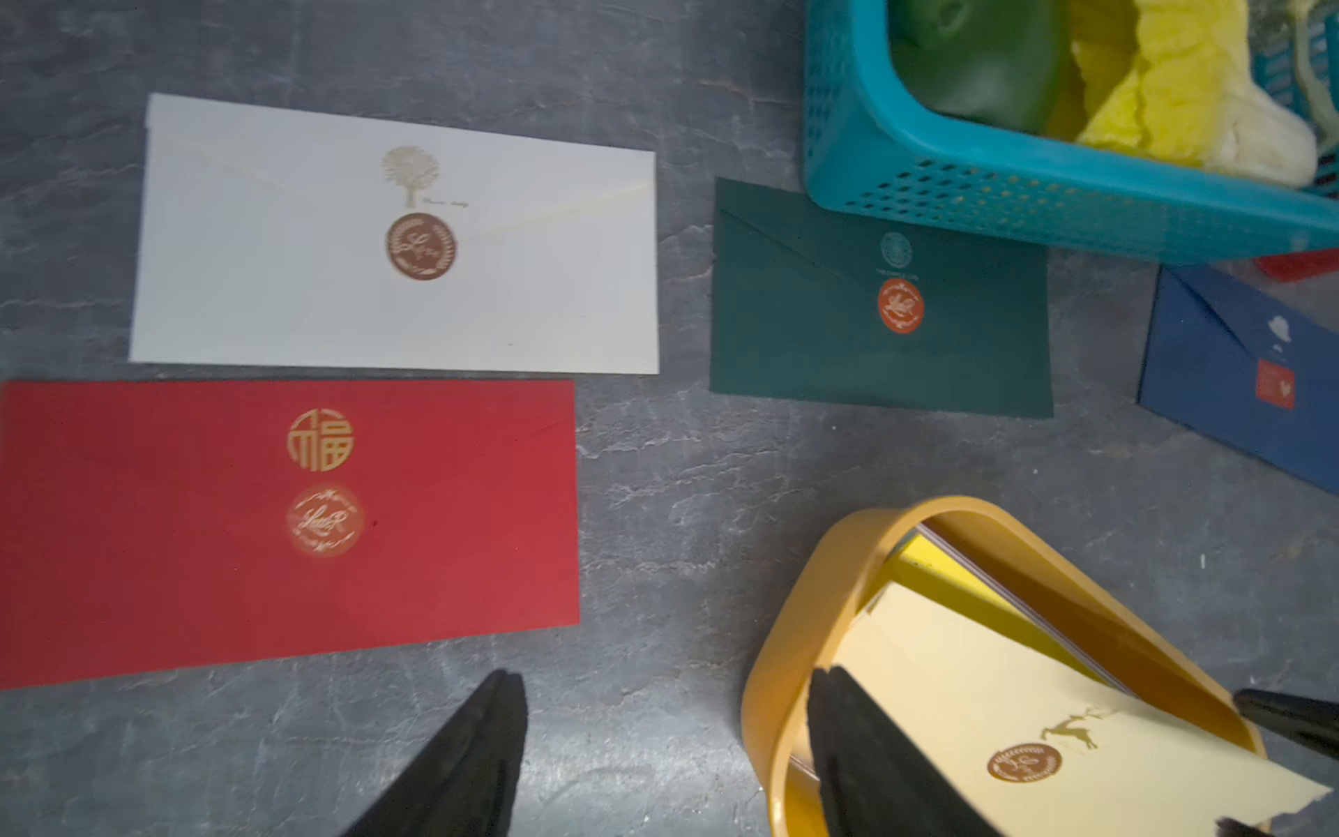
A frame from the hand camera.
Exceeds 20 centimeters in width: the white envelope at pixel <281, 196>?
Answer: nope
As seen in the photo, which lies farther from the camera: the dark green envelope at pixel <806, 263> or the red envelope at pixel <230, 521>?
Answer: the dark green envelope
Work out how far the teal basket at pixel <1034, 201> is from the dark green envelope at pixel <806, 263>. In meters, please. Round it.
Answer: 0.11 meters
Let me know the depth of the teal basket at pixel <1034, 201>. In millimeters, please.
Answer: 223 millimeters
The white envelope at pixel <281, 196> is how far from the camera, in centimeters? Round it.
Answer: 21 centimeters
